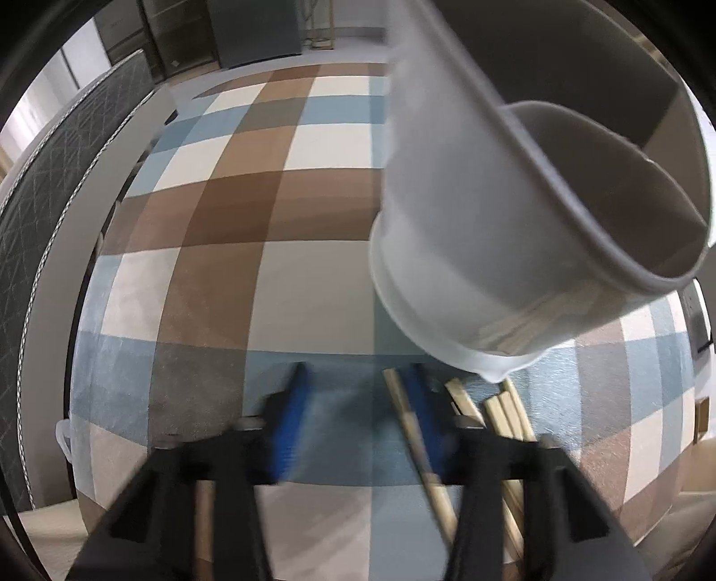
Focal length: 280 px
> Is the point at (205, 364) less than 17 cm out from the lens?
Yes
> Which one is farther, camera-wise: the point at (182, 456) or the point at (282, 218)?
point at (282, 218)
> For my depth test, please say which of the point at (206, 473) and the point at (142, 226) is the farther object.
point at (142, 226)
